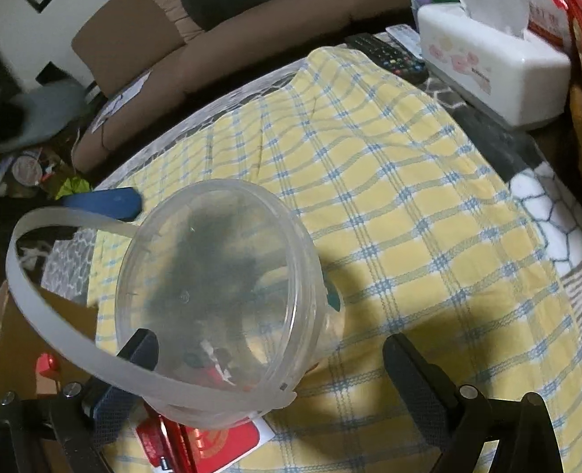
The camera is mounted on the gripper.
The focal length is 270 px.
<question>I'm trying to tell which is farther from the camera, the spot at (348,119) or the spot at (344,374).</question>
<answer>the spot at (348,119)</answer>
<question>Please tell me the depth of the spot at (248,427) as seen from the camera. Report lengths in m.</question>
<answer>approx. 0.161 m</answer>
<question>Would the spot at (211,25) be farther from the viewpoint than the spot at (428,221)? Yes or no?</question>
<answer>yes</answer>
<question>What is the distance between the spot at (503,194) and the spot at (428,221), measured point to point, in m?</question>
<answer>approx. 0.077 m</answer>
<question>For this image, determine the depth of the spot at (292,404). Report lengths in m.</question>
<answer>approx. 0.162 m</answer>
<question>Guess how far the spot at (503,194) is from the lens. Report lengths in m.</question>
<answer>approx. 0.169 m</answer>
